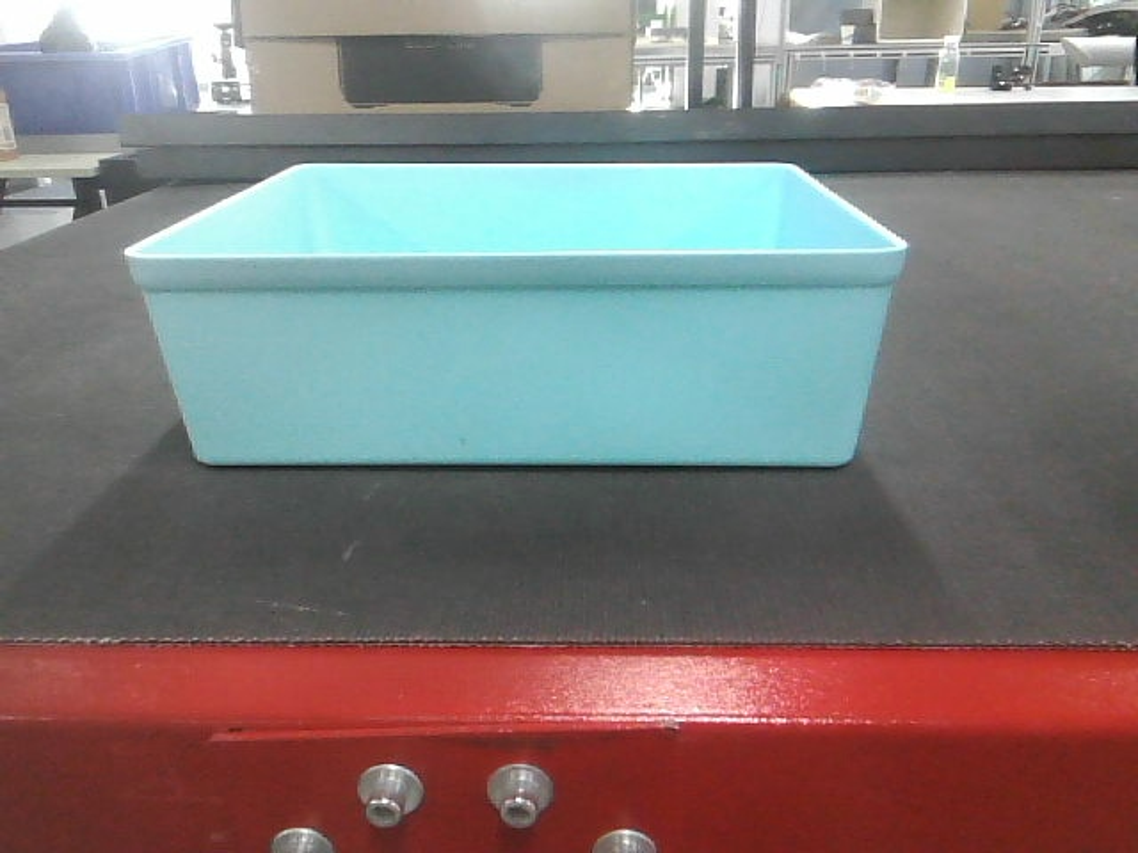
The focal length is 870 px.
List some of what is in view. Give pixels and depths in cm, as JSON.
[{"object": "beige machine with black panel", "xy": [301, 55], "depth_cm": 109.5}, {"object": "dark conveyor belt", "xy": [989, 482], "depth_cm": 38.2}, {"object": "blue partition screen", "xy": [45, 91], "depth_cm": 182.9}]
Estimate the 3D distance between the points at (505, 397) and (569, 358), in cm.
3.4
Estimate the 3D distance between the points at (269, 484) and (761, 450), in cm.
21.9
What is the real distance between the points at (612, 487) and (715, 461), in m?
0.047
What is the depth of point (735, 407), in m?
0.375
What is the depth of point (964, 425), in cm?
43.4
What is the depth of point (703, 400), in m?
0.376
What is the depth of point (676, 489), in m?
0.381
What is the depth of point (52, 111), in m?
1.837
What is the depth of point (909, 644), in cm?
28.1
